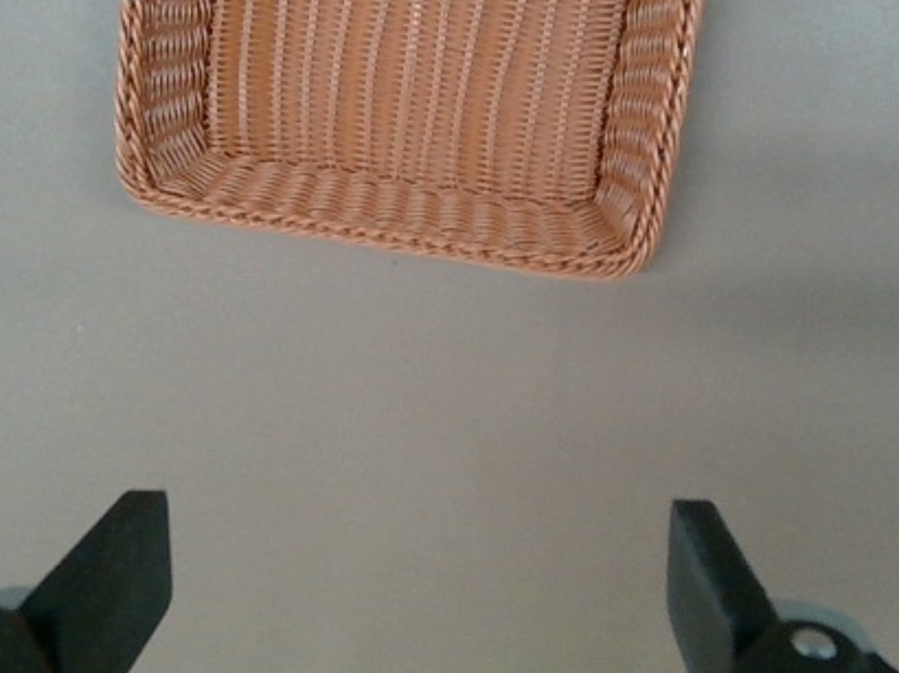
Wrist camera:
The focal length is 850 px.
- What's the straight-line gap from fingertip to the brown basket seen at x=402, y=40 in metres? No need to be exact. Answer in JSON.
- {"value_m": 0.44}
